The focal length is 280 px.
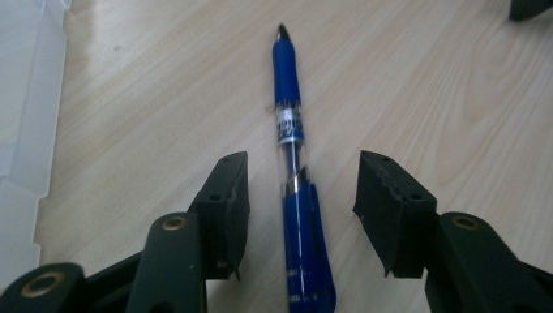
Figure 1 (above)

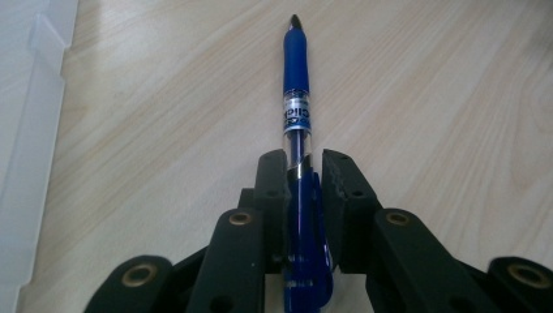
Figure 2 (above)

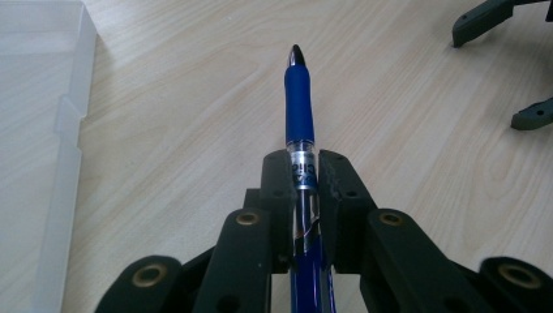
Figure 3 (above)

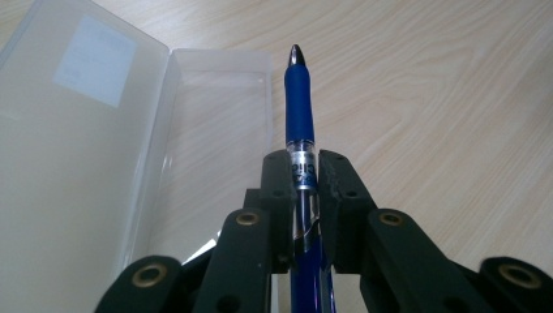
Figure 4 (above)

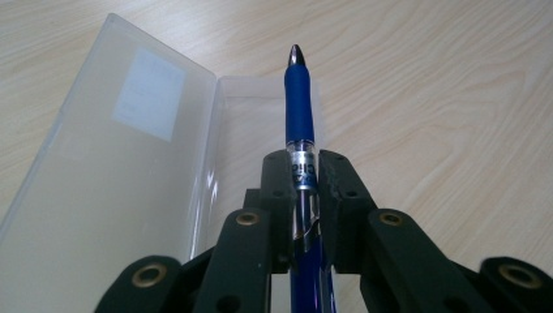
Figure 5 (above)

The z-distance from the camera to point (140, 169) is 141 millimeters.
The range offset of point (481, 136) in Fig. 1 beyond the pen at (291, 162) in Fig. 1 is 22 millimeters.
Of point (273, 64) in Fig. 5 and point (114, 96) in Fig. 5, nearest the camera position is point (114, 96) in Fig. 5.
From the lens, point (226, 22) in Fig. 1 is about 159 millimeters away.
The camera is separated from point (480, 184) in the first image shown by 127 millimeters.
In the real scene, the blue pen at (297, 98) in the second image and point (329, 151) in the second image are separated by 29 millimeters, point to point.
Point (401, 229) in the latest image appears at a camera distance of 67 millimeters.
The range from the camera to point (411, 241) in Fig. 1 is 69 millimeters.
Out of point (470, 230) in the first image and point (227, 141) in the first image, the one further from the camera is point (227, 141) in the first image.
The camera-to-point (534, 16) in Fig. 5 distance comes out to 293 millimeters.
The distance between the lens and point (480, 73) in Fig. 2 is 152 millimeters.
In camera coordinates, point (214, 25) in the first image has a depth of 157 millimeters.
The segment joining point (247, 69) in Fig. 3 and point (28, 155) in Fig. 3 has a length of 129 millimeters.
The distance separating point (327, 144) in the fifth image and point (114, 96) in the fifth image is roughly 133 millimeters.
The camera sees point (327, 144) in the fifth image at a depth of 199 millimeters.
